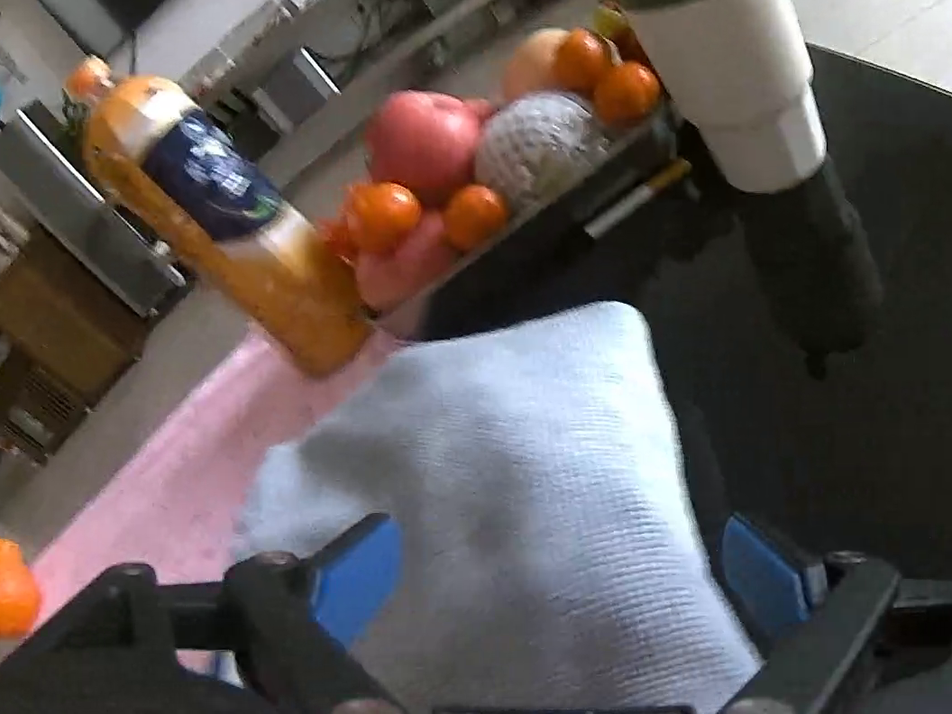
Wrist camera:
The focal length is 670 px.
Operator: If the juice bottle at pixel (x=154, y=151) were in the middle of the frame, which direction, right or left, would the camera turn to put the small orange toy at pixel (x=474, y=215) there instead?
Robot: right
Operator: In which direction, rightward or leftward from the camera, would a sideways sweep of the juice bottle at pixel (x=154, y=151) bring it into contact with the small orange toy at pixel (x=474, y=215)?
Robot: rightward
